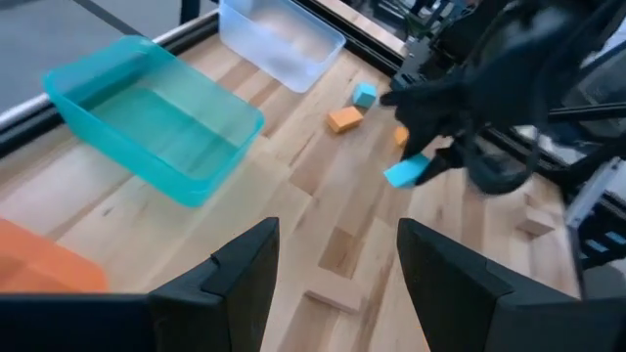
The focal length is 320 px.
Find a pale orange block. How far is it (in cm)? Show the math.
Position in the image: (331, 288)
Opposite edges: (309, 279), (361, 301)
Apparent size = √((361 - 309)² + (301 - 279)²) = 56 px
Actual size ≈ 6.1 cm
Depth = focal length · actual size / apparent size = 320 · 6.1 / 56 = 34.9 cm
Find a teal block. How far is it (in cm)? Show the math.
Position in the image: (364, 96)
Opposite edges: (362, 106), (367, 83)
Apparent size = √((367 - 362)² + (106 - 83)²) = 24 px
Actual size ≈ 4.2 cm
Depth = focal length · actual size / apparent size = 320 · 4.2 / 24 = 56.0 cm
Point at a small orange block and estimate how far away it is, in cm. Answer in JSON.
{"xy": [344, 118], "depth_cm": 49.9}
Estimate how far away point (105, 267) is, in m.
0.281
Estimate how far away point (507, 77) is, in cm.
27.7
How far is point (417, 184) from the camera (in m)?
0.395
